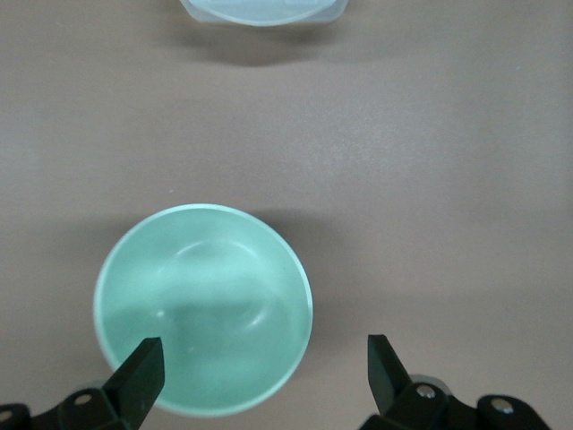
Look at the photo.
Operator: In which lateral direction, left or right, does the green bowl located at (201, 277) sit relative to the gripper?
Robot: left
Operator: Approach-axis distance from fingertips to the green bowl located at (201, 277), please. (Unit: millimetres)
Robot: 91 millimetres
